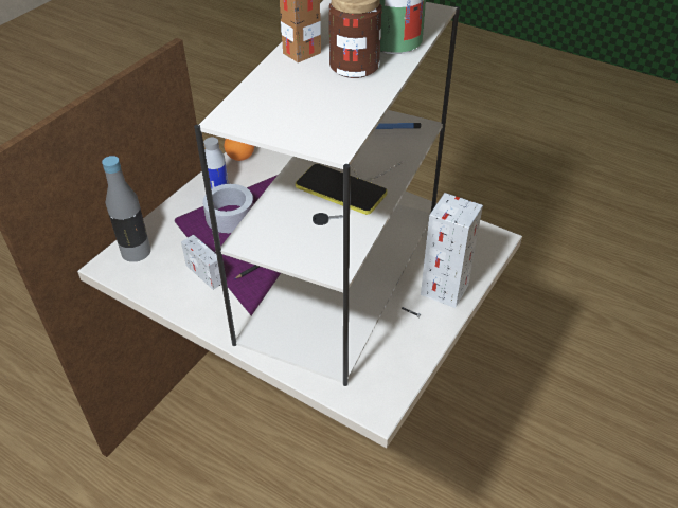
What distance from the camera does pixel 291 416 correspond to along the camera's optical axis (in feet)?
7.29

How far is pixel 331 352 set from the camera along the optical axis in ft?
4.16

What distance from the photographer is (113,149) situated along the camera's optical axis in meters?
1.66

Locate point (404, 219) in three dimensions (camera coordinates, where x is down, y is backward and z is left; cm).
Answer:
(-7.3, -152.1, -13.8)

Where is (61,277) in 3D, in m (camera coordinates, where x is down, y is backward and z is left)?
(0.056, -1.676, 0.648)

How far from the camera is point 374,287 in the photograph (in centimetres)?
138.2

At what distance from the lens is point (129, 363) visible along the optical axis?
204.0cm

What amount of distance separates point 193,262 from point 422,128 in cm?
51.1

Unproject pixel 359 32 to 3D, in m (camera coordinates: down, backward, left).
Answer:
(-0.307, -0.992, -0.029)

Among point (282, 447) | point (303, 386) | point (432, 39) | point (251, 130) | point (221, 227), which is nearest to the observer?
point (251, 130)

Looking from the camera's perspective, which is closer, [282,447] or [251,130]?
[251,130]

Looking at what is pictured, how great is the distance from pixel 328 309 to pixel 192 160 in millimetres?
784

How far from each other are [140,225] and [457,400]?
126.1cm

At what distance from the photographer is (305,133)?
949 mm

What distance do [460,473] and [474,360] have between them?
1.373 ft

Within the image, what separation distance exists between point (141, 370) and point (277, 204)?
1.11 meters

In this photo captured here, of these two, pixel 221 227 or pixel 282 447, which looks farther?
pixel 282 447

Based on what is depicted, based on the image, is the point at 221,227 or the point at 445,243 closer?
the point at 445,243

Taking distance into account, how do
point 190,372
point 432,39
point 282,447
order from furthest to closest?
point 190,372, point 282,447, point 432,39

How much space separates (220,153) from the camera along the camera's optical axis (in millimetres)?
1519

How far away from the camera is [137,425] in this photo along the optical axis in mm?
2199

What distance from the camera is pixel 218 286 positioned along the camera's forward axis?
1.39m

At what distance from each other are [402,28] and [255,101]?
0.25 meters
